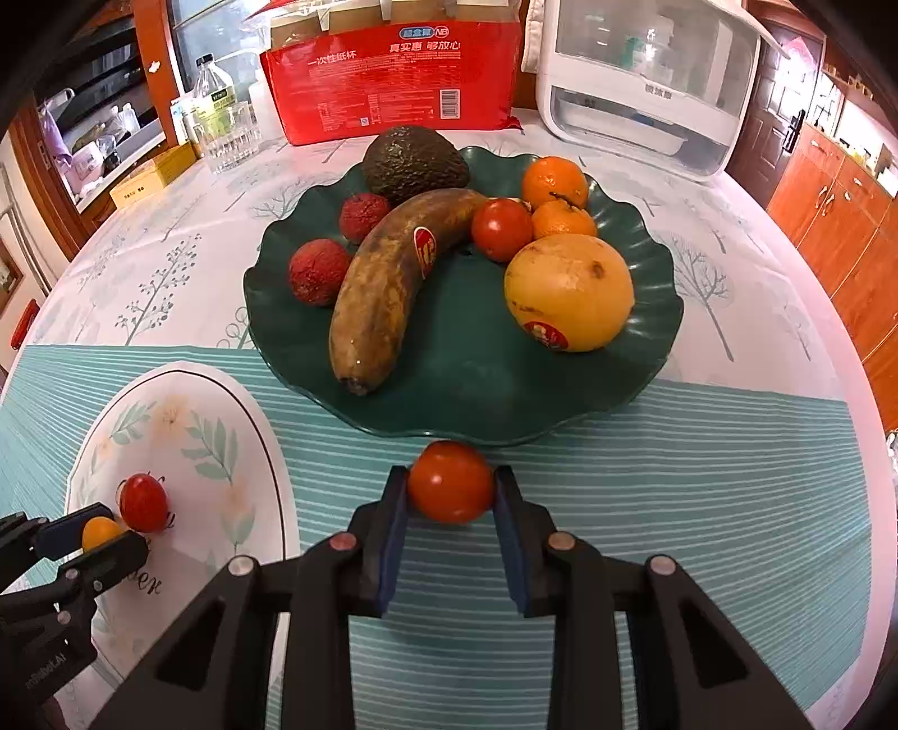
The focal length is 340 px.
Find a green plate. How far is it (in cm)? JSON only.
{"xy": [472, 376], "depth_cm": 14.4}
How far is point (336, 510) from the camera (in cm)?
12.3
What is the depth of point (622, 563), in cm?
7.0
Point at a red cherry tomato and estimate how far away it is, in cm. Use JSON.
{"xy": [450, 480], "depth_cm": 10.6}
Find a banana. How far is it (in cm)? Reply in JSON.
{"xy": [391, 264], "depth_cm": 13.4}
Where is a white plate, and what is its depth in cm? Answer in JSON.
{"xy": [185, 424], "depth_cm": 13.9}
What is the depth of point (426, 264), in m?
0.153
